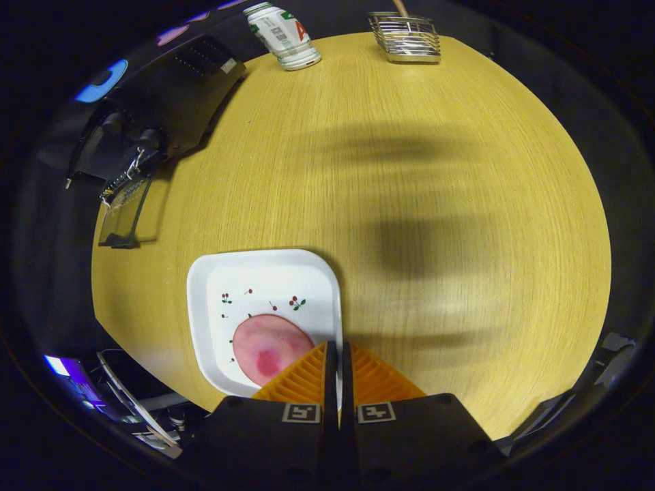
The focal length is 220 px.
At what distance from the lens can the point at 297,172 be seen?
19.1 cm

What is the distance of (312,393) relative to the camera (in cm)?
8.1

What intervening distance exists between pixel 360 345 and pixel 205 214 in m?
0.22

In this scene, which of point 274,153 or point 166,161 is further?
point 166,161

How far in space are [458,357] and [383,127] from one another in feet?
0.74

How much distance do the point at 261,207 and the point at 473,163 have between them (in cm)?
18.9

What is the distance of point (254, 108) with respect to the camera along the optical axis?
234 mm

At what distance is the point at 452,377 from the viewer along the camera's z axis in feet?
0.39

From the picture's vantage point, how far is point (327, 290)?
15.9cm

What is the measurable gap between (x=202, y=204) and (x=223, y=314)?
0.14 meters

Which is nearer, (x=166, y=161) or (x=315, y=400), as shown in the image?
(x=315, y=400)

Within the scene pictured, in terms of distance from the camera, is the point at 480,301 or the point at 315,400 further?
the point at 480,301

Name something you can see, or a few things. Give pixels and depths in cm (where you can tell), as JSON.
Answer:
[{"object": "pink food", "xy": [267, 344], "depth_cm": 15.8}, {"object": "toaster oven", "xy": [172, 102]}]

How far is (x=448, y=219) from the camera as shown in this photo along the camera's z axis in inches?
5.59

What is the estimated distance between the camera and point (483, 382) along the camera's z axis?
0.11m

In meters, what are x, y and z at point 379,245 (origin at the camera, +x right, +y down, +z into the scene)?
(0.037, 0.000, 0.157)

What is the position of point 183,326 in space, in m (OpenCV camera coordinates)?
(-0.181, 0.112, 0.217)

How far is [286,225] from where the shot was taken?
0.18 meters
